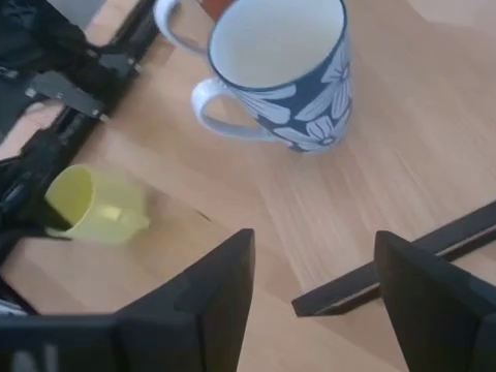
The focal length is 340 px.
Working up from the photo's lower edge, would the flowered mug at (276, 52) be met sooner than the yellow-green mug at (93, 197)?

No.

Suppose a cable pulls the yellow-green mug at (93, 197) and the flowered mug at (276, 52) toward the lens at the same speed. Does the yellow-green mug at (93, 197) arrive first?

No.

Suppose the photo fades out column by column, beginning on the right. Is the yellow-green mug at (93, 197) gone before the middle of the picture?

No.

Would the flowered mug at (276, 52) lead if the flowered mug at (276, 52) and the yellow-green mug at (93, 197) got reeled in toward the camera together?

Yes.

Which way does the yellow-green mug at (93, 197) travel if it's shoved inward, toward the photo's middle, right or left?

Right.

